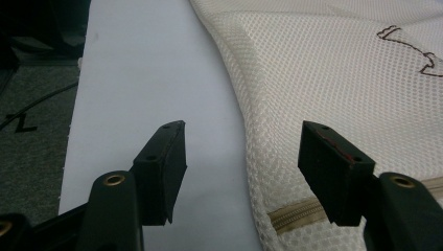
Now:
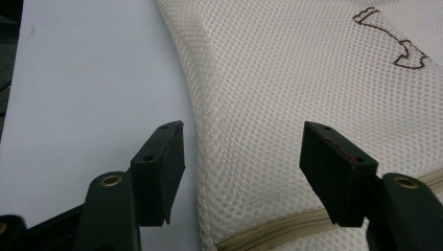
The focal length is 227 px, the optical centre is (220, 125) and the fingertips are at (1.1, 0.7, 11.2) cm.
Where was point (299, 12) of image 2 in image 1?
[328, 26]
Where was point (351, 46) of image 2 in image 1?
[377, 57]
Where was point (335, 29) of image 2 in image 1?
[361, 43]
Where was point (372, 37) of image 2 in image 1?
[397, 50]
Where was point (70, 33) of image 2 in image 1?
[127, 39]
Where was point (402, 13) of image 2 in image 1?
[423, 32]
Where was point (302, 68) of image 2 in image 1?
[334, 74]
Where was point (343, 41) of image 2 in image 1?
[369, 53]
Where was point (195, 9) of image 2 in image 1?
[239, 20]
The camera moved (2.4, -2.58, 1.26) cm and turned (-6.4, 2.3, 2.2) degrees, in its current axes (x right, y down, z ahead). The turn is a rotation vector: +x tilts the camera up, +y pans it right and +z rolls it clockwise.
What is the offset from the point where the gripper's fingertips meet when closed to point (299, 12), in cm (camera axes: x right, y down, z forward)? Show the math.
Same point in image 1: (328, 26)
Lens distortion: small
Without the rotation = (328, 26) rotated by (6.4, -2.3, -2.2) degrees = (318, -8)
Parallax in y = -8 - 12 = -20 px
Pixels from centre = -8 - 125 = -133 px
Depth = (focal length * move down - pixels from centre * move ahead) / parallax = (227 * (-2.58) - (-133) * 1.26) / (-20) = (-585.66 - (-167.58)) / (-20) = -418.08 / (-20) = 20.9 cm
Right of the camera = (x - centre x) * depth / focal length = (299 - 220) * 20.9 / 227 = 7.3 cm
Down from the camera = (y - centre y) * depth / focal length = (12 - 125) * 20.9 / 227 = -10.4 cm
From the fingertips = (right, down, depth) - fingertips = (7.3, -10.4, 20.9) - (1.1, 0.7, 11.2) = (6.2, -11.1, 9.7) cm
Between the fingers? no
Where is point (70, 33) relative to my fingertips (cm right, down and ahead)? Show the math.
Same point in image 1: (127, 39)
Lens distortion: small
Without the rotation = (127, 39) rotated by (6.4, -2.3, -2.2) degrees = (107, 11)
Parallax in x = 107 - 70 = 37 px
Pixels from centre = 107 - 220 = -113 px
Depth = (focal length * move right - pixels from centre * move ahead) / parallax = (227 * 2.4 - (-113) * 1.26) / 37 = (544.8 - (-142.38)) / 37 = 687.18 / 37 = 18.6 cm
Right of the camera = (x - centre x) * depth / focal length = (70 - 220) * 18.6 / 227 = -12.3 cm
Down from the camera = (y - centre y) * depth / focal length = (33 - 125) * 18.6 / 227 = -7.5 cm
From the fingertips = (right, down, depth) - fingertips = (-12.3, -7.5, 18.6) - (1.1, 0.7, 11.2) = (-13.4, -8.2, 7.4) cm
Between the fingers? no
